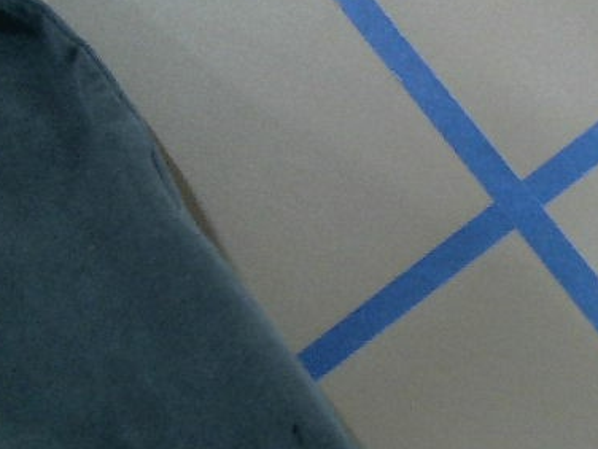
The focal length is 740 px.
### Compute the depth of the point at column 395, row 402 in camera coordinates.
22.1 centimetres

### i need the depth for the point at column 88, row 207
22.8 centimetres

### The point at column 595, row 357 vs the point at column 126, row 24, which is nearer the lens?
the point at column 595, row 357

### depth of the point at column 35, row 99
23.6 centimetres

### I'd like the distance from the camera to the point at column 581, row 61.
21.8 centimetres

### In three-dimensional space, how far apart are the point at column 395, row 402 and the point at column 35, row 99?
14.6 centimetres

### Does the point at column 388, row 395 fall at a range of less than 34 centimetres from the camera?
yes

